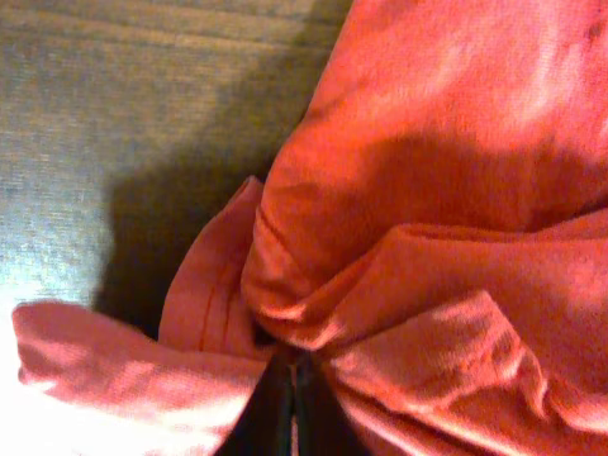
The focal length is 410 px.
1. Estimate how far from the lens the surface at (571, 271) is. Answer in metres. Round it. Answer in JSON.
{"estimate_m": 0.09}
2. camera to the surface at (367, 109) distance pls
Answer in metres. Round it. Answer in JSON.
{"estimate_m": 0.10}
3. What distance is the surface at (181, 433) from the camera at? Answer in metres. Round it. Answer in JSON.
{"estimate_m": 0.11}
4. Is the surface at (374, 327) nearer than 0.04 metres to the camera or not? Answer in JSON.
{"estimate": false}
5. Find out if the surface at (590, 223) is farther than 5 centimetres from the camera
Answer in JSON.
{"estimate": true}
